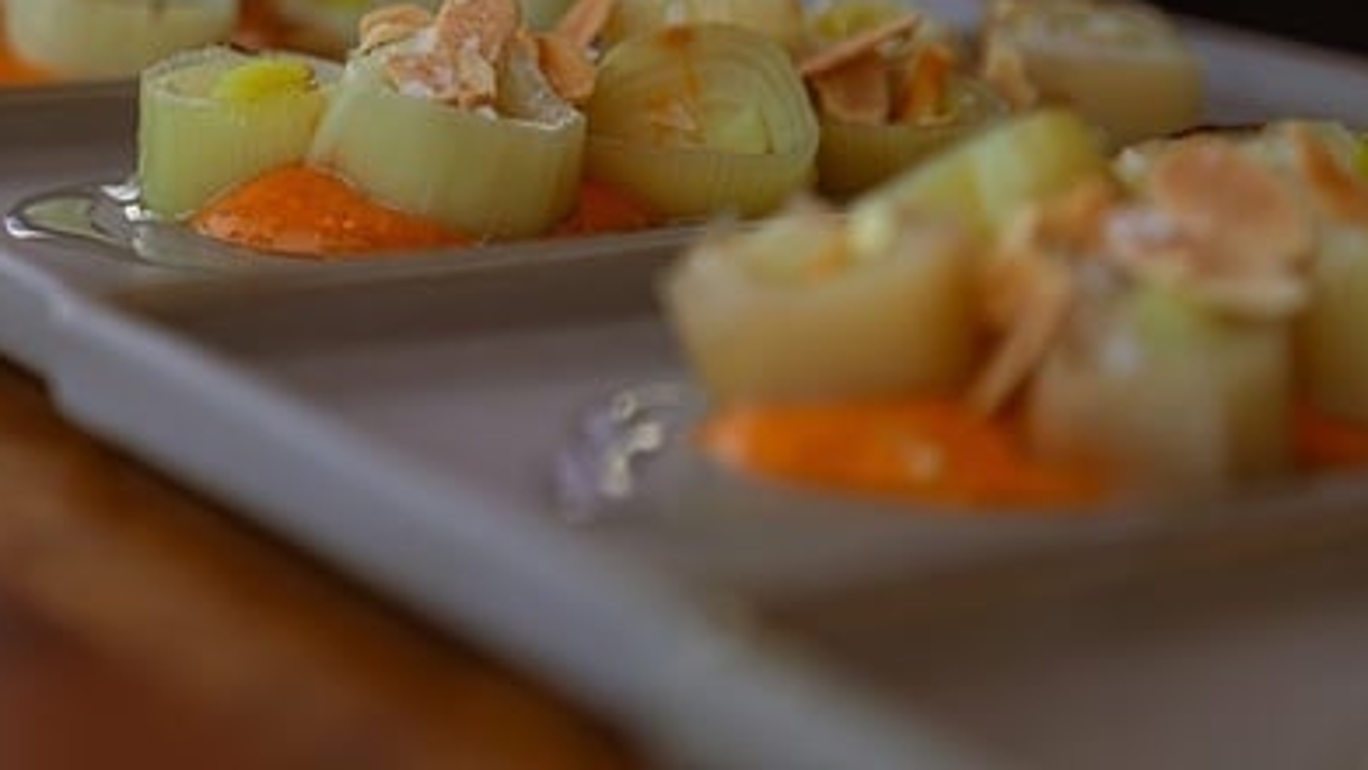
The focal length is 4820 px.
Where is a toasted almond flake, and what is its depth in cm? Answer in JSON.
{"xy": [1215, 232], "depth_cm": 46.7}
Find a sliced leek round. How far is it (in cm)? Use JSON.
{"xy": [827, 309], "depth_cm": 46.1}
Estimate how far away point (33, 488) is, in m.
0.471
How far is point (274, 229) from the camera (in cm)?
54.6
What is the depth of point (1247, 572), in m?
0.434
